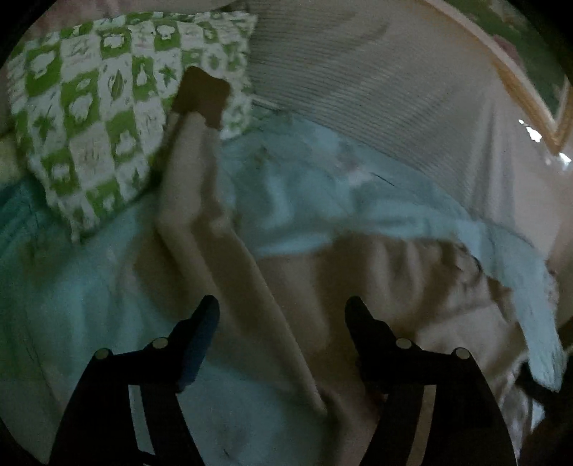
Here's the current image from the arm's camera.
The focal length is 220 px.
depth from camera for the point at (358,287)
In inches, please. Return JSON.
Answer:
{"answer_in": 7.9}
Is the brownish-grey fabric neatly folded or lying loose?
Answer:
It is lying loose and rumpled, with part of it stretched out.
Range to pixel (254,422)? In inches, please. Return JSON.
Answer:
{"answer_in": 4.8}
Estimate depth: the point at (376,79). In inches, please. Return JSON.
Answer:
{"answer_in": 11.1}
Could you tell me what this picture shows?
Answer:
Two dark two-fingered grippers reach over a bed-like surface with a teal cover, where a rumpled brownish-grey garment or cloth is spread out near a green and white patterned pillow.
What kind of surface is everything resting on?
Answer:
It looks like a bed covered with a teal or light blue cloth.
